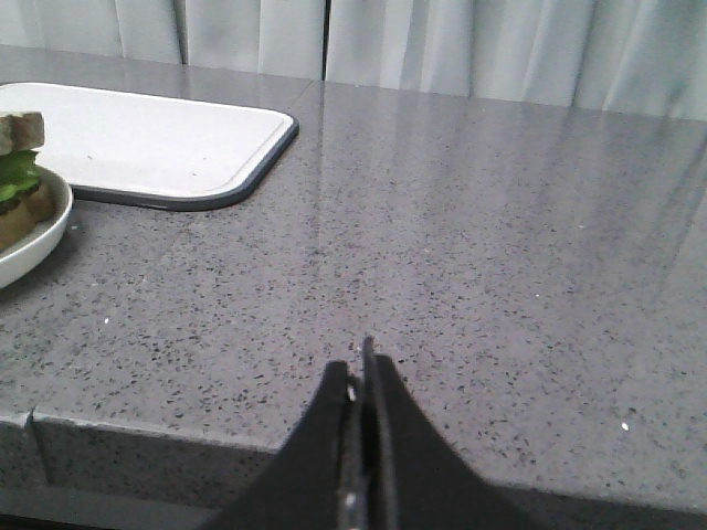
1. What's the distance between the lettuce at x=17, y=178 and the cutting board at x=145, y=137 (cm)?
18.2 cm.
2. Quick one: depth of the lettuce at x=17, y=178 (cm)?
28.7 cm.
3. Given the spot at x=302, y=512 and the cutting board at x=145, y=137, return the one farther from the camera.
The cutting board at x=145, y=137.
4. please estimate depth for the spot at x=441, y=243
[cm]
34.5 cm.
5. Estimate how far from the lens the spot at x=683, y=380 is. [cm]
24.6 cm.
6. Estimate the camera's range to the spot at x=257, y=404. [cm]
21.1 cm.
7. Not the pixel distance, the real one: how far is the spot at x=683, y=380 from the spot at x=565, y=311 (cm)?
6.1 cm.
